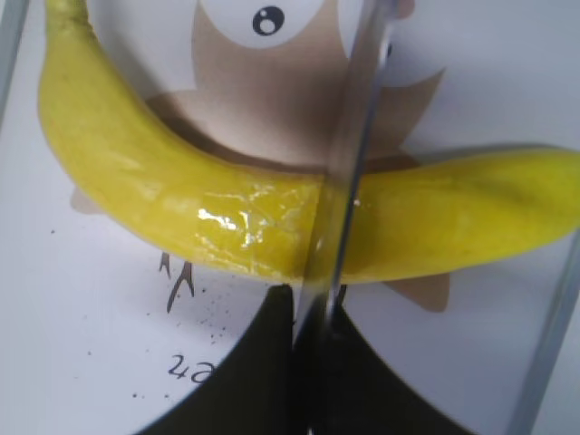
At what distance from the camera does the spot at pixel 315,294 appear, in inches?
4

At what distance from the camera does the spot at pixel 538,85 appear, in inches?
6

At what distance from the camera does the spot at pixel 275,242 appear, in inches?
5

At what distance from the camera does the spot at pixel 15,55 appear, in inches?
6

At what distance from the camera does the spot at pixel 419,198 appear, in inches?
5

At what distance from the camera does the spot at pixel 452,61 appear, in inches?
6

